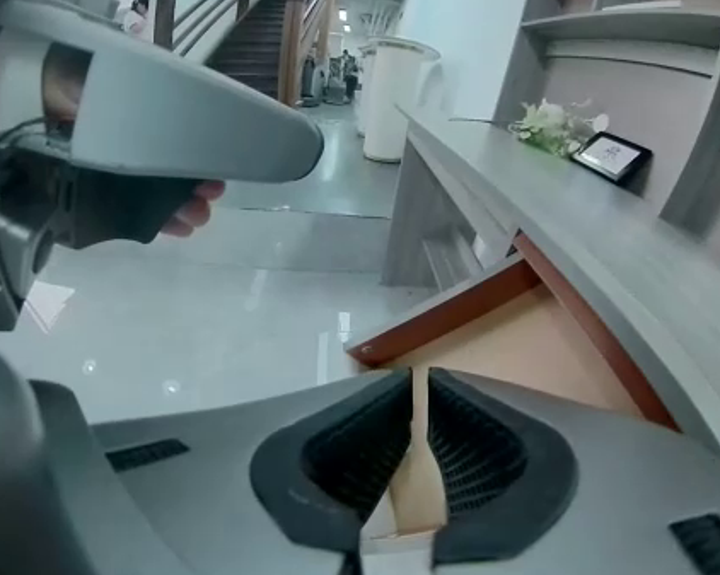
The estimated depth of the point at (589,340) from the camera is 17.4 cm.
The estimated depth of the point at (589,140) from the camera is 37.9 cm.
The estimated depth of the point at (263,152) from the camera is 7.4 cm.
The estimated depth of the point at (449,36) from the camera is 118.4 cm.
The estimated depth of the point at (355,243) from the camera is 105.8 cm.
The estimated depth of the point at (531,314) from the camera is 22.7 cm.
